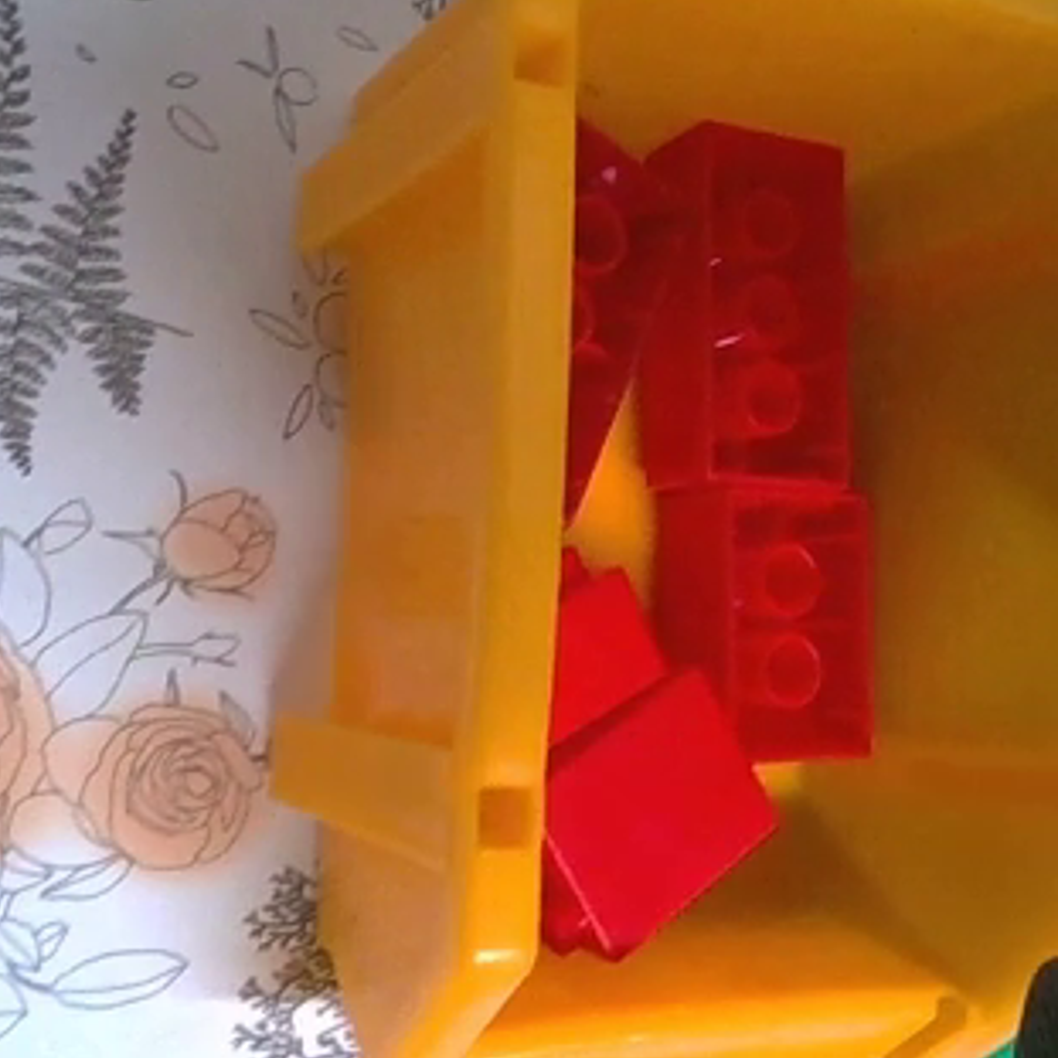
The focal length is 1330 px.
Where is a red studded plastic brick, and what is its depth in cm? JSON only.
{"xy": [763, 566], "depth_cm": 23.2}
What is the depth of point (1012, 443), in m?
0.221
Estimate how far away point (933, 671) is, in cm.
23.3
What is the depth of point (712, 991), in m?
0.207
